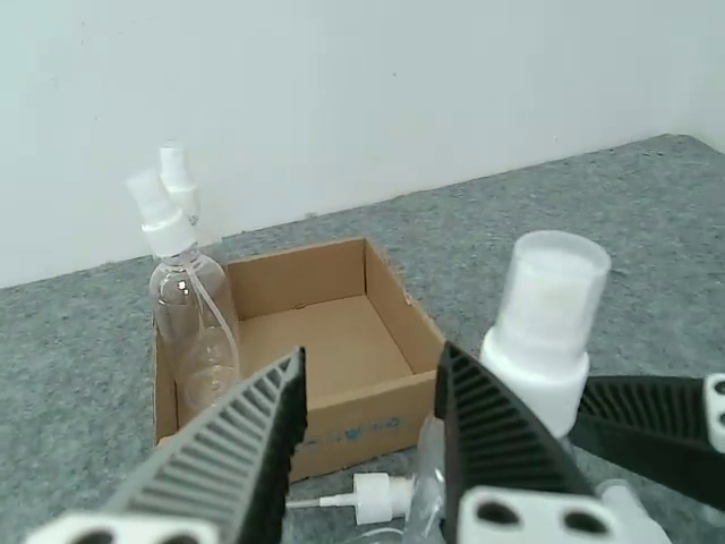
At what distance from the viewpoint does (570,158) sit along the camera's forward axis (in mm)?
743

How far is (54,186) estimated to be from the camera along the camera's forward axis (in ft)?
1.694

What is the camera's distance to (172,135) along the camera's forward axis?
53.1 centimetres

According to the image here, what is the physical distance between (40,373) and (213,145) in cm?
27.8

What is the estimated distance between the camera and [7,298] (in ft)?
1.780

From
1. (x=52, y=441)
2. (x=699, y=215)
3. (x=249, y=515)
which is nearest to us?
(x=249, y=515)

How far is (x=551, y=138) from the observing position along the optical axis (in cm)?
71.8

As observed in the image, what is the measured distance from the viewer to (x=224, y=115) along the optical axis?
536 mm

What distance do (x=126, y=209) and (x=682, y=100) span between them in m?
0.797

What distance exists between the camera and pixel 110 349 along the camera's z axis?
483mm

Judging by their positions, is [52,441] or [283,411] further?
[52,441]

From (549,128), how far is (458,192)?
162mm

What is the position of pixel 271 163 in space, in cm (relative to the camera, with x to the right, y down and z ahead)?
(-10.3, -12.9, 58.5)

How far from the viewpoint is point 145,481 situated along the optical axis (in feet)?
0.284

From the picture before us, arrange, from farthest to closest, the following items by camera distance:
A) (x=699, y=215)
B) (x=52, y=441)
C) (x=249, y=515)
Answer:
(x=699, y=215)
(x=52, y=441)
(x=249, y=515)

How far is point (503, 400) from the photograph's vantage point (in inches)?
4.11

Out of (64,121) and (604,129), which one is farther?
(604,129)

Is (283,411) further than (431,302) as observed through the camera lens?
No

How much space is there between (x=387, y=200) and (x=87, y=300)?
1.221 feet

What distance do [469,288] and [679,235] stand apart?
26.4 cm

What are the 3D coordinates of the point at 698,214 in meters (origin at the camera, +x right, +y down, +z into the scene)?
(0.404, -0.074, 0.613)

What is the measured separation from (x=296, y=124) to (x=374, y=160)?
11.1 centimetres

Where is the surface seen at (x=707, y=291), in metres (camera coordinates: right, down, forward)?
(0.345, 0.015, 0.508)
